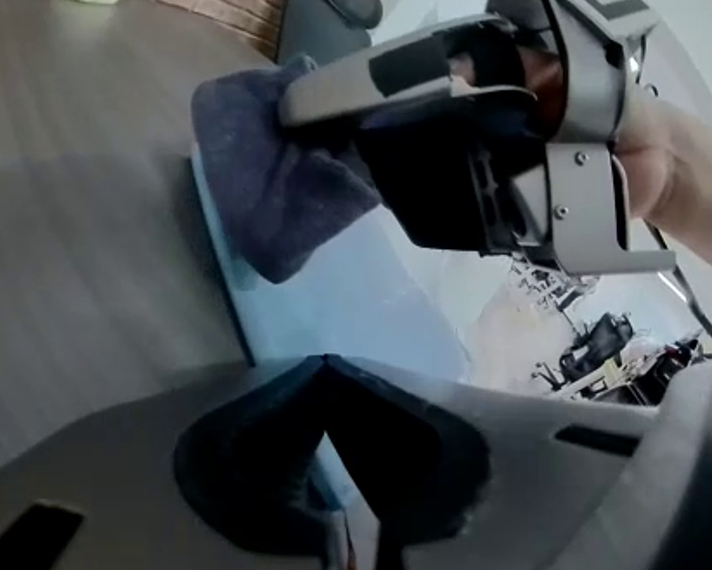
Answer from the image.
### Give me the range from the camera to the point at (165, 295).
95 mm

### Find the depth of the bunched dark blue cloth near (279, 182).
97 mm

